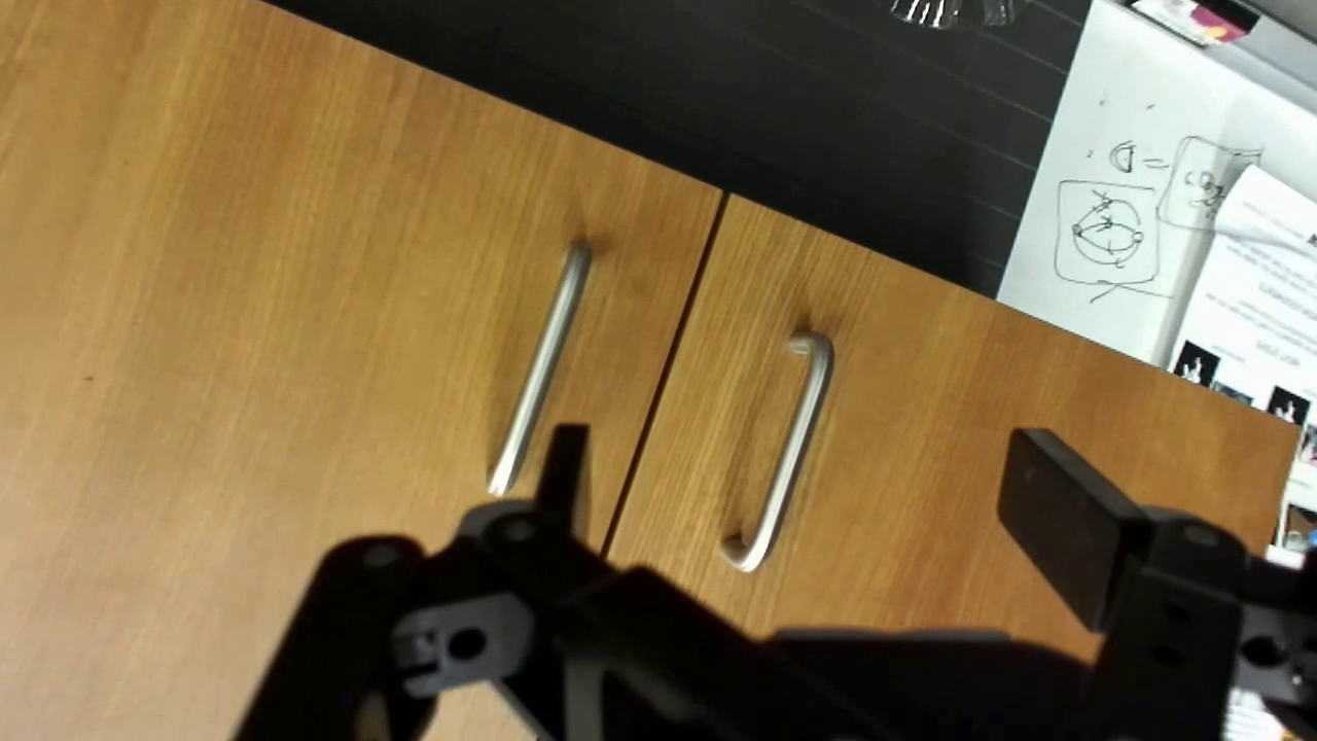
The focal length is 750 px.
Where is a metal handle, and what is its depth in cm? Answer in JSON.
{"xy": [578, 255], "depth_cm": 28.3}
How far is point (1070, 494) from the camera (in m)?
0.13
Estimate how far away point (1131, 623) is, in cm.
8.8
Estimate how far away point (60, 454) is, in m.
0.27
